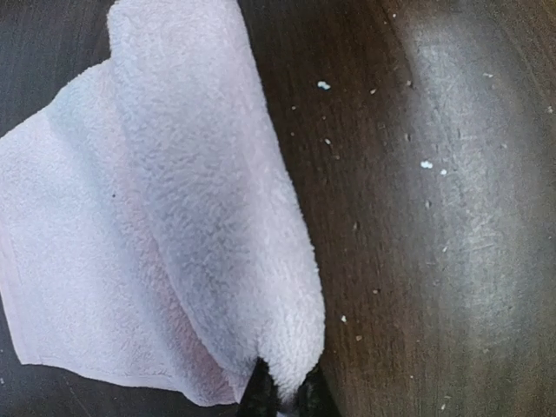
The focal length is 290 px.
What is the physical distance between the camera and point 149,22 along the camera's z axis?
0.272 feet

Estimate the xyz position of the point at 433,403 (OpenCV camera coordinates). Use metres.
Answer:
(0.062, 0.079, 0.096)

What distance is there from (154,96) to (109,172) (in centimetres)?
4.0

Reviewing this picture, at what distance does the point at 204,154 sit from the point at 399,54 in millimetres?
87

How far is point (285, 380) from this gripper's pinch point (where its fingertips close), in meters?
0.02

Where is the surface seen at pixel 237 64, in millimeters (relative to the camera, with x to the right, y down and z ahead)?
(-16, -50, 86)

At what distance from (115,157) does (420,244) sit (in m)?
0.12

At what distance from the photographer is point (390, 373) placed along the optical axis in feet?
0.33

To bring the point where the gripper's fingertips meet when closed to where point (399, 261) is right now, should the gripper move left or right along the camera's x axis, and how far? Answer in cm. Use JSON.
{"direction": "right", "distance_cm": 4.1}

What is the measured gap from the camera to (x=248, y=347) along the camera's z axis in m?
0.08

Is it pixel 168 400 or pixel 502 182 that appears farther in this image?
pixel 168 400

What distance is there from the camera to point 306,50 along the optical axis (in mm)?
109

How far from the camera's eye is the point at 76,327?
0.12 metres

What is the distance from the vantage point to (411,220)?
100 millimetres

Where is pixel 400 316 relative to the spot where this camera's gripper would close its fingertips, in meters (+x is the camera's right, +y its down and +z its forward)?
(0.042, -0.015, 0.008)

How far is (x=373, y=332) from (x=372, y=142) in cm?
7.2

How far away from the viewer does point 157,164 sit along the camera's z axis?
9.0cm

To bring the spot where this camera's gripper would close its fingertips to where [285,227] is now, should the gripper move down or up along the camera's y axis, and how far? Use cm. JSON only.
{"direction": "up", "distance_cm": 5.0}

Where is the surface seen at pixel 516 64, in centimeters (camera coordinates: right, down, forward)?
(10.2, -6.7, 8.9)

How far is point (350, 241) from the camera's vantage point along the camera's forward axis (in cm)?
10.5

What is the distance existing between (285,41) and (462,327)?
139 millimetres

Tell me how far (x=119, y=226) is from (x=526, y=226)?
16.6cm

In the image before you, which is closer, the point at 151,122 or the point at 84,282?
the point at 151,122

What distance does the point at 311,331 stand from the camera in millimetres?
80

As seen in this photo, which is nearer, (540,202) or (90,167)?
(540,202)
